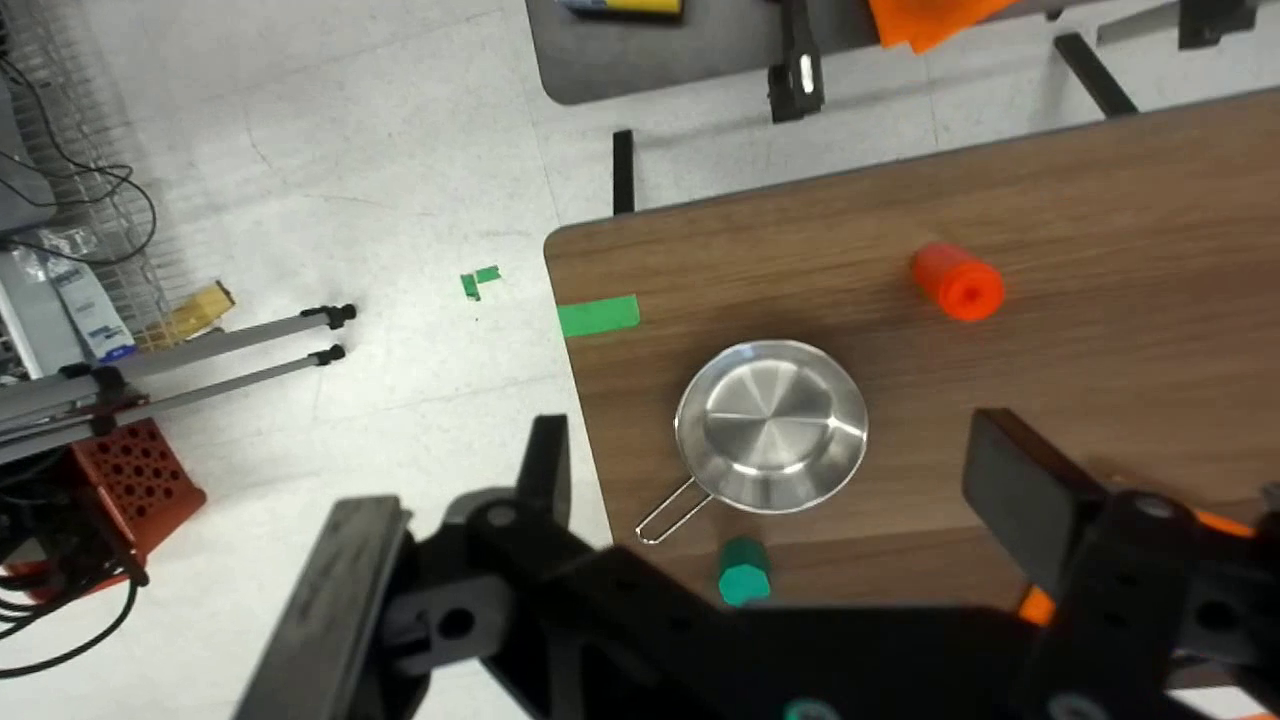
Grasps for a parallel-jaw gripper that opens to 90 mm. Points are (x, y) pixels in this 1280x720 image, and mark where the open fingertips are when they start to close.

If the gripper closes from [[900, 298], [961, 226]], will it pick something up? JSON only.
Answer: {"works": false, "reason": "slips"}

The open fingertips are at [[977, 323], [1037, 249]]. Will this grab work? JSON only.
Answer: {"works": false, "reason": "slips"}

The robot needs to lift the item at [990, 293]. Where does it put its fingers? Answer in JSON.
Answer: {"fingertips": [[927, 317], [988, 245]]}

